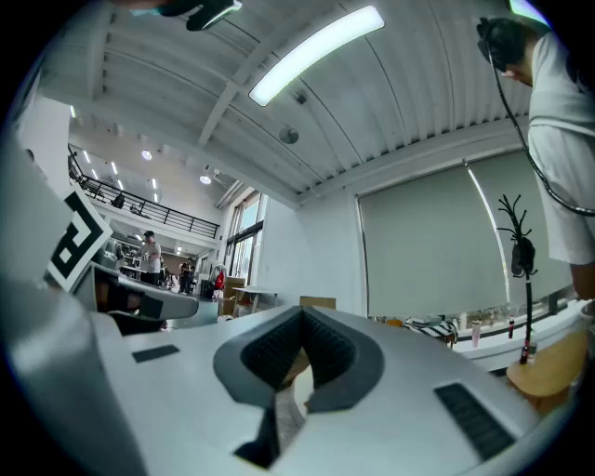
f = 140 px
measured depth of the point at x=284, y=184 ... 2.6 m
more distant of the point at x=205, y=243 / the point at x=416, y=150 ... The point at x=205, y=243
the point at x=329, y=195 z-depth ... 2.4 m
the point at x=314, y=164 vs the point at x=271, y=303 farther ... The point at x=271, y=303
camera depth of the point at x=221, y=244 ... 6.2 m
